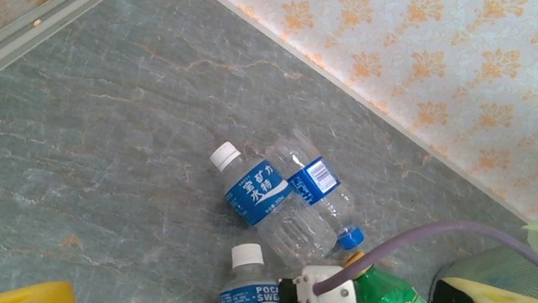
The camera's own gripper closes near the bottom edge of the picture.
Prompt: what sideways move puts the gripper in line with the blue-capped bottle seen at (321, 195) in m? Round it. Format: JSON Use signs: + is left.
Response: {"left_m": -0.08}

Prompt: What is the separation between the fingertips and the white-capped bottle seen at (253, 193) in m? Round it. Format: JSON
Response: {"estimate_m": 0.28}

Prompt: Along the viewing direction, how far away is the blue-capped bottle seen at (321, 195) in m? Round it. Format: JSON
Response: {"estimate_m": 0.42}

